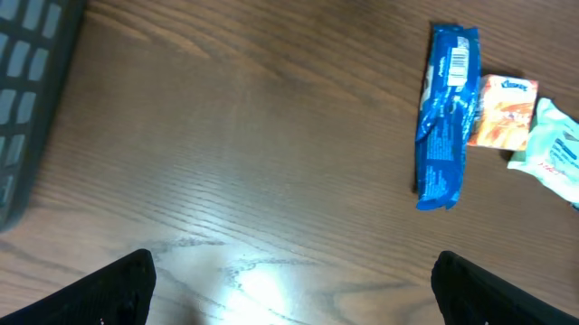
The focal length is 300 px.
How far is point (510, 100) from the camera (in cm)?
29.7
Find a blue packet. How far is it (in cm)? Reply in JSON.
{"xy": [442, 122], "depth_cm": 30.1}
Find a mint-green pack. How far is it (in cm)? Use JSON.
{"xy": [556, 153], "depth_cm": 30.6}
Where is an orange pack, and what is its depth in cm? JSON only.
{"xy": [502, 112], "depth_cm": 29.8}
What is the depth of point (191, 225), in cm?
31.0
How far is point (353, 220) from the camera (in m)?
0.327
